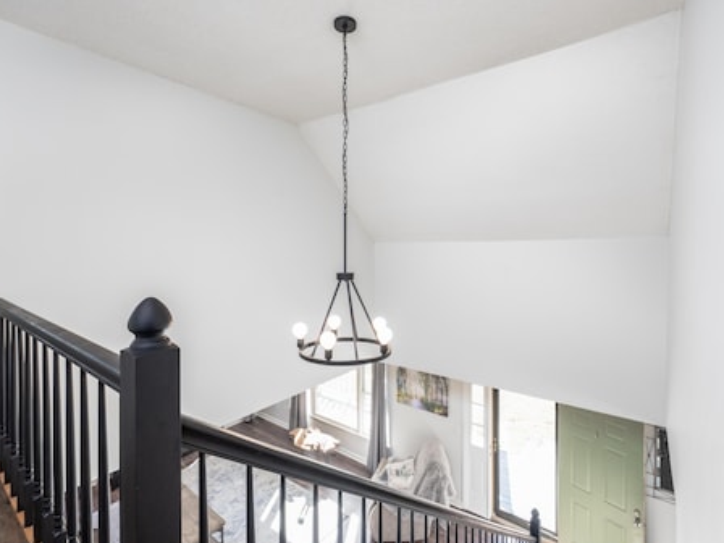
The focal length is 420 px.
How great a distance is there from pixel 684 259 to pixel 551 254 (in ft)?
6.01

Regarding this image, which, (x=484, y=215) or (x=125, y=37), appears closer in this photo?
(x=125, y=37)

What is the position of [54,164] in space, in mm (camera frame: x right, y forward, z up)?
(-1834, 2586, 643)

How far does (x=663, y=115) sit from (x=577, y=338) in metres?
2.07

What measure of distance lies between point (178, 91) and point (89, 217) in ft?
3.72

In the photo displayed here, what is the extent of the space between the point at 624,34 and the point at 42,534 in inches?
142

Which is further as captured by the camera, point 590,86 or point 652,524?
point 652,524

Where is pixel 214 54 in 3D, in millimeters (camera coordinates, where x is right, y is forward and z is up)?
(-948, 2746, 1402)

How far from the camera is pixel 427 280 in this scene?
485cm

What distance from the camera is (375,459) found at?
660 cm

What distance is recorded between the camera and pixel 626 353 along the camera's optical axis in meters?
3.66

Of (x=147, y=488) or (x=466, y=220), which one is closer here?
(x=147, y=488)

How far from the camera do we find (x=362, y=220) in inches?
197

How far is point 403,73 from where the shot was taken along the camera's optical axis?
2981 mm

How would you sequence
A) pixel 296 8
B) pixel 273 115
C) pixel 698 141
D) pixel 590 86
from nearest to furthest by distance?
pixel 698 141, pixel 296 8, pixel 590 86, pixel 273 115

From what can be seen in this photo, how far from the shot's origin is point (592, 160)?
311 cm

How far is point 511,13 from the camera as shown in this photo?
88.6 inches

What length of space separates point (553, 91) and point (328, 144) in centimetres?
213

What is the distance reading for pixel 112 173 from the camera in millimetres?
2853

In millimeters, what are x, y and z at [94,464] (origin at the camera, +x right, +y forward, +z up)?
(-1742, 2847, -1261)

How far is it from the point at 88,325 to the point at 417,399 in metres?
4.75

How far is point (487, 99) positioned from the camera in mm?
3085

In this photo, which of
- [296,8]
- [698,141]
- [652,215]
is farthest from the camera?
[652,215]
